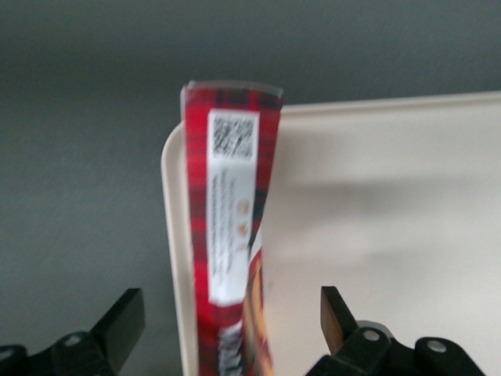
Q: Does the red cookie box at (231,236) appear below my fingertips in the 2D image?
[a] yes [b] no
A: b
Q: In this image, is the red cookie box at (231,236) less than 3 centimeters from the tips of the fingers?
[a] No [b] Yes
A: a
